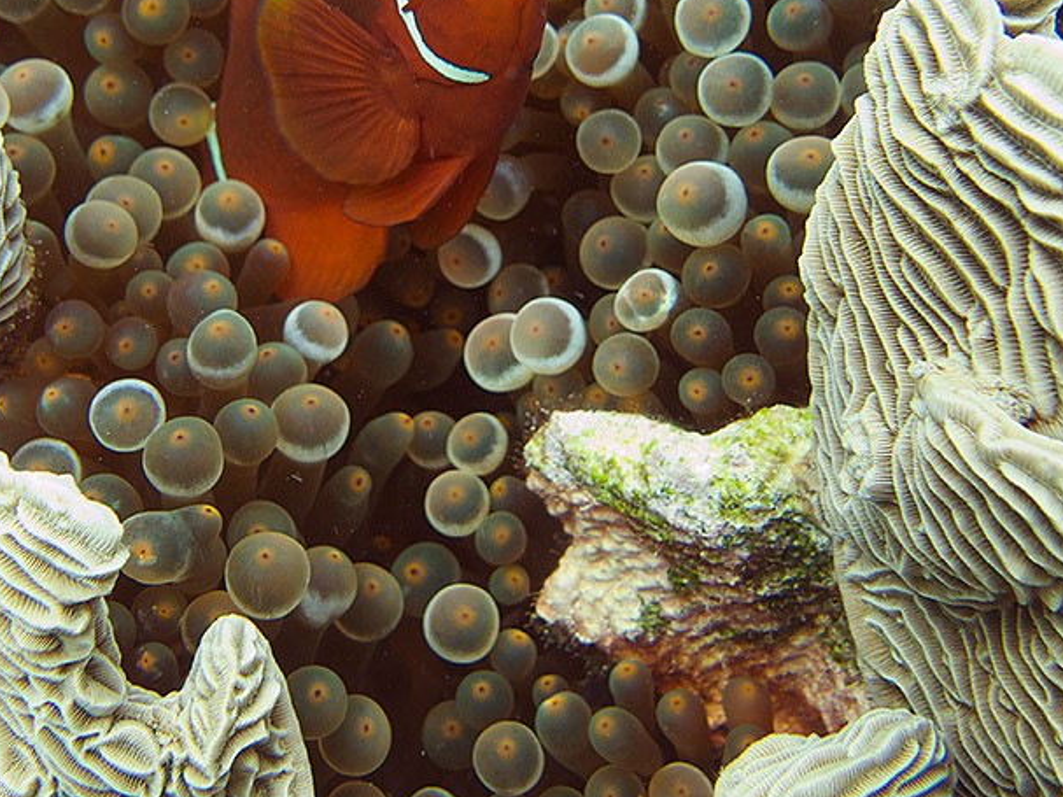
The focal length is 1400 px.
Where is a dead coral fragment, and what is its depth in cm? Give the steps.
Position in the image: (694, 554)
Endpoints: (547, 424), (862, 694)
Size in pixels = sqrt((862 - 547)^2 + (694 - 424)^2) = 415 px
Real size: about 7.5 cm
Distance = focal length * real size / size in pixels = 1400 * 7.5 / 415 = 25.3 cm
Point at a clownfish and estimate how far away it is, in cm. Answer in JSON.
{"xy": [373, 53], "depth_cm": 27.6}
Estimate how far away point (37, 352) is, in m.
0.267
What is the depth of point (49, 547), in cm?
20.9
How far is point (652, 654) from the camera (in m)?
0.262
